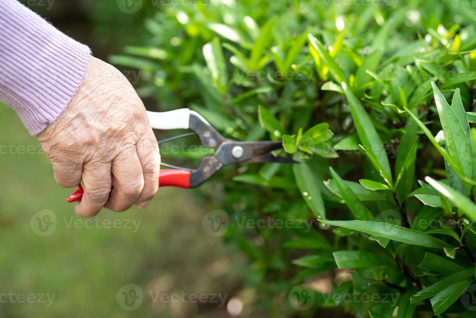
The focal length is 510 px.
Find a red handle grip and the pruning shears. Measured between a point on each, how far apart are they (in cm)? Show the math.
Red handle grip: at (163, 181), depth ≈ 43.2 cm
Pruning shears: at (207, 140), depth ≈ 44.0 cm
Gap across the image ≈ 5.0 cm
Depth gap = 44.0 − 43.2 = 0.8 cm
Distance = √(gap across the image² + depth gap²) = √(5.0² + 0.8²) = 5.1 cm
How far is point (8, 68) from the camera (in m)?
0.366
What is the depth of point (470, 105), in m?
0.402
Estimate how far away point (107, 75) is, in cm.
39.0
